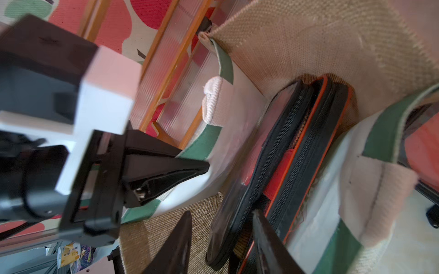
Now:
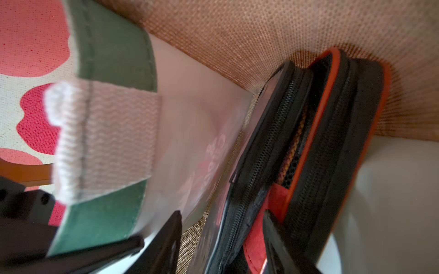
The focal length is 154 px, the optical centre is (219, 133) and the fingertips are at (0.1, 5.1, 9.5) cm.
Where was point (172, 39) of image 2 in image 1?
[236, 60]
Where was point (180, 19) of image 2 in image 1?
[244, 52]
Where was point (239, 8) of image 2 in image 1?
[272, 48]
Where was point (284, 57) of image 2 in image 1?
[293, 75]
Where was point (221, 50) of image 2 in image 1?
[257, 67]
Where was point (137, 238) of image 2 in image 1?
[207, 163]
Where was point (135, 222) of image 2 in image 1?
[210, 151]
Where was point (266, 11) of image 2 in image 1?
[286, 51]
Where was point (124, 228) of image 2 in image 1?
[206, 152]
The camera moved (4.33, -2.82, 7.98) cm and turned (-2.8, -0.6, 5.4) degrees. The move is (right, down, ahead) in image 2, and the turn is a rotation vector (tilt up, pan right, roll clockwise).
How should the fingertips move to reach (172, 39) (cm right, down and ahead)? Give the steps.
Same point in image 1: (236, 60)
Lens distortion: small
With the camera's turn undone = (236, 60) rotated by (2.8, 0.6, -5.4) degrees = (231, 49)
Shift in x = 231 − 172 = 59 px
Pixels from centre = 231 − 219 = 12 px
Depth = (focal length × move right − pixels from centre × move ahead) / shift = (154 × 4.33 − 12 × 7.98) / 59 = (666.82 − 95.76) / 59 = 571.06 / 59 = 9.7 cm
Right of the camera ≈ -3.0 cm
Down from the camera ≈ -5.6 cm
From the fingertips = (right, down, depth) − fingertips = (-3.0, -5.6, 9.7) − (0.1, 5.1, 9.5) = (-3.1, -10.7, 0.2) cm
Between the fingers? no
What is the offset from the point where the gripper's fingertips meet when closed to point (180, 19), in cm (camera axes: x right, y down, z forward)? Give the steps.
Same point in image 1: (244, 52)
Lens distortion: small
With the camera's turn undone = (244, 52) rotated by (2.8, 0.6, -5.4) degrees = (238, 40)
Shift in x = 238 − 180 = 58 px
Pixels from centre = 238 − 219 = 19 px
Depth = (focal length × move right − pixels from centre × move ahead) / shift = (154 × 4.33 − 19 × 7.98) / 58 = (666.82 − 151.62) / 58 = 515.2 / 58 = 8.9 cm
Right of the camera ≈ -2.3 cm
Down from the camera ≈ -6.2 cm
From the fingertips = (right, down, depth) − fingertips = (-2.3, -6.2, 8.9) − (0.1, 5.1, 9.5) = (-2.4, -11.3, -0.6) cm
Between the fingers? no
